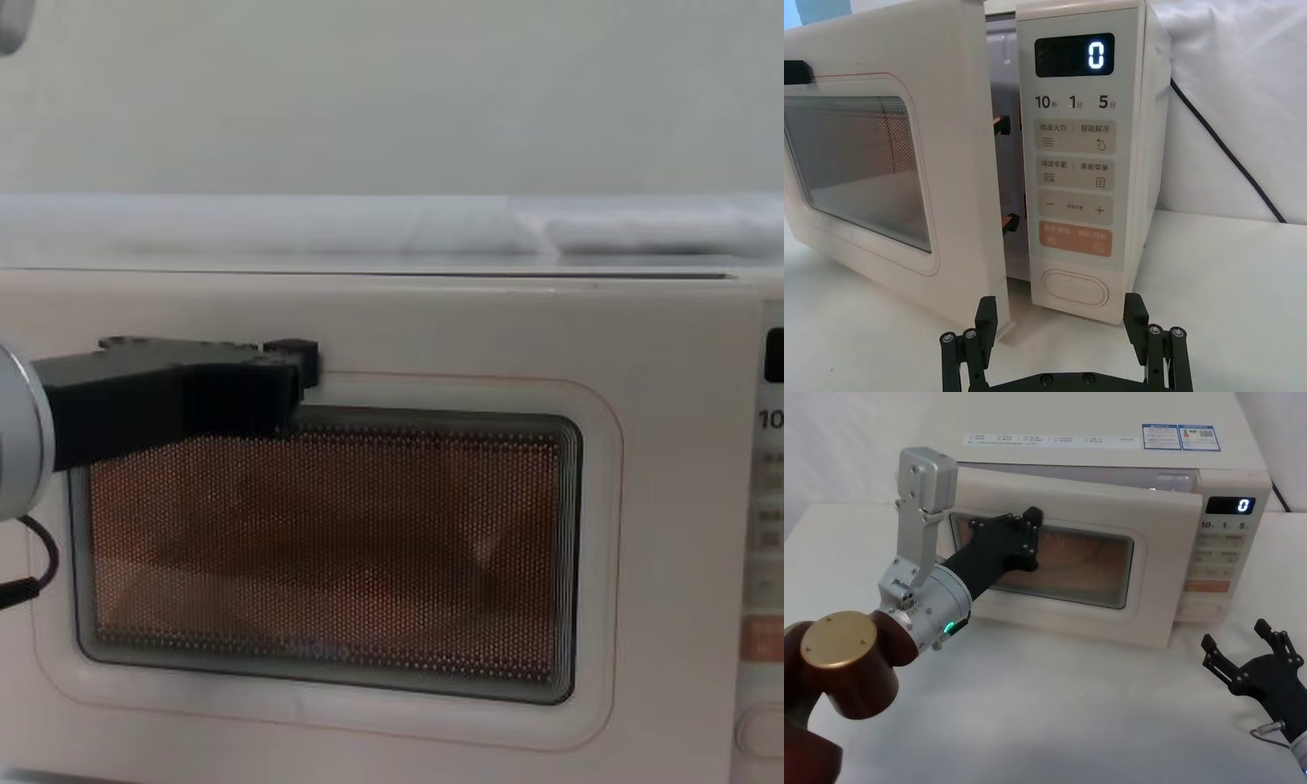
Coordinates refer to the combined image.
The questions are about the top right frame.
The distance between the lens and the wide cream button seen at (1075, 288) is 0.265 m.
Lengthwise, the wide cream button seen at (1075, 288) comes in at around 0.057 m.
